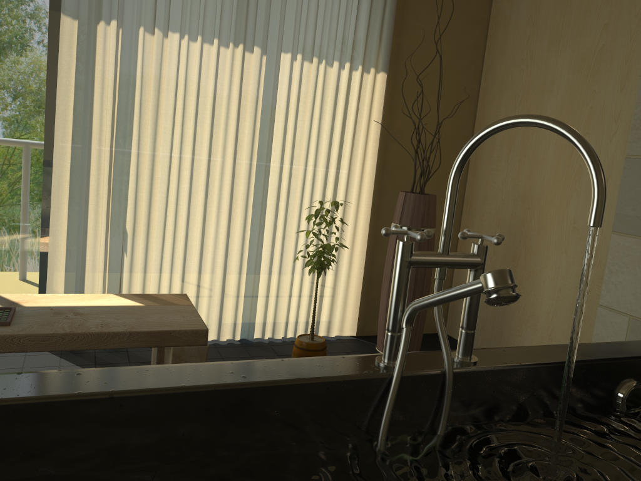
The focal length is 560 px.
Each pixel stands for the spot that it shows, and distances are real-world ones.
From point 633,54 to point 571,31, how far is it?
1.42 feet

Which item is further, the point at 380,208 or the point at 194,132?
the point at 380,208

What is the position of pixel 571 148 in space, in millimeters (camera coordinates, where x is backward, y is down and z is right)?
(-2877, -435, 1303)

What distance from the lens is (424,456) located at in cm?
92

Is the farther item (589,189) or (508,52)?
(508,52)

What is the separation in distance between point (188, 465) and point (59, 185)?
7.25 feet

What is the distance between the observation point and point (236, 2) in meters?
2.86

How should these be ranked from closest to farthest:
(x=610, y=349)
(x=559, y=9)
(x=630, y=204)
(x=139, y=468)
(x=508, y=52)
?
(x=139, y=468), (x=610, y=349), (x=630, y=204), (x=559, y=9), (x=508, y=52)

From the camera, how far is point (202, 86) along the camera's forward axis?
2856 millimetres

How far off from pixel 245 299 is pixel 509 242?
1.57 meters

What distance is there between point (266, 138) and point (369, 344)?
1.38m

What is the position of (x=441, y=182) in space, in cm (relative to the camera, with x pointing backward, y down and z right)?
(-357, -32, 78)

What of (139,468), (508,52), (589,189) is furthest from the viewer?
(508,52)

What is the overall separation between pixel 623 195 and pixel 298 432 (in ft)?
6.18

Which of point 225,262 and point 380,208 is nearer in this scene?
point 225,262

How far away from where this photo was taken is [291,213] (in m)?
3.16

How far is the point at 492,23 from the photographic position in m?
3.48

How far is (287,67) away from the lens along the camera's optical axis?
303 cm

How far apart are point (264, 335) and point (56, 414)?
8.19ft

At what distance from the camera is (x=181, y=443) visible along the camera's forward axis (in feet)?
2.71

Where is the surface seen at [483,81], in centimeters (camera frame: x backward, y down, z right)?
(-354, -96, 104)

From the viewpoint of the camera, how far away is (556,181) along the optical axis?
2.96m

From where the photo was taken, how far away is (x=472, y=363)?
1.05 m
